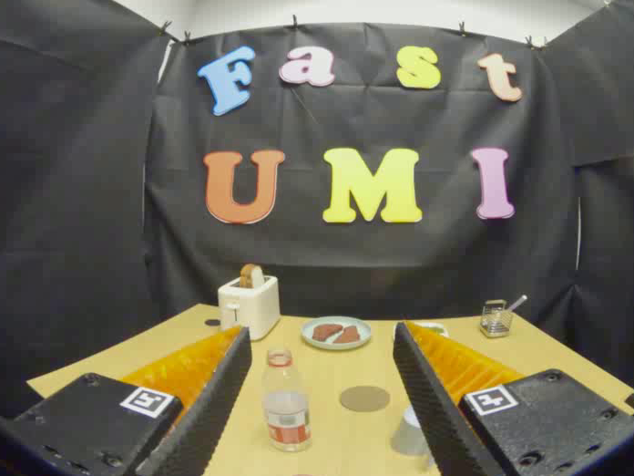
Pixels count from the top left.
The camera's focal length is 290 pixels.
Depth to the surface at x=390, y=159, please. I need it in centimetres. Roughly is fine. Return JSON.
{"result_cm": 101}
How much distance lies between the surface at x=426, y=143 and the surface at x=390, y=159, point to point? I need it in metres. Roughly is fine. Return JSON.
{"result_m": 0.16}
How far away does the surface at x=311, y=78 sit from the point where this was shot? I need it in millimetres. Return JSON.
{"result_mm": 1017}
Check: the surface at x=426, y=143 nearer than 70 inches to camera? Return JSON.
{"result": true}
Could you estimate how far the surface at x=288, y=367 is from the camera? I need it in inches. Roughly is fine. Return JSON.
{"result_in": 14}
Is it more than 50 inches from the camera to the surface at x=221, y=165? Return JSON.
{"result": false}
